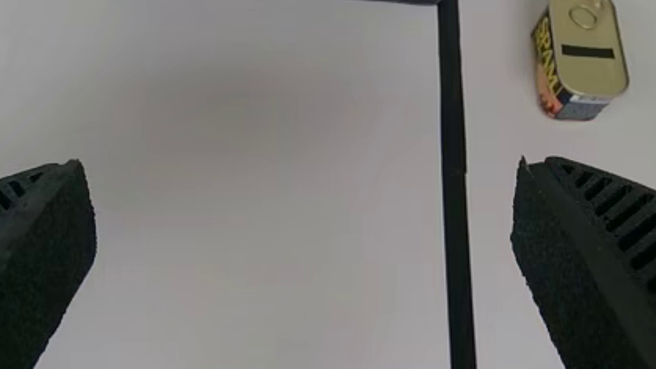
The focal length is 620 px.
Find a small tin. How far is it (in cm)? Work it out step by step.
Location: (583, 74)
Edges: (537, 57), (622, 50)
Size in pixels = √((622 − 537)² + (57 − 50)²) = 85 px
Physical size ≈ 6.3 cm
Distance from the camera = focal length × physical size ÷ size in pixels = 620 × 6.3 ÷ 85 = 46.0 cm
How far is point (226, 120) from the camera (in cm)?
47.7
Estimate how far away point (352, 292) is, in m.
0.428
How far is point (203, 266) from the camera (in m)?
0.428
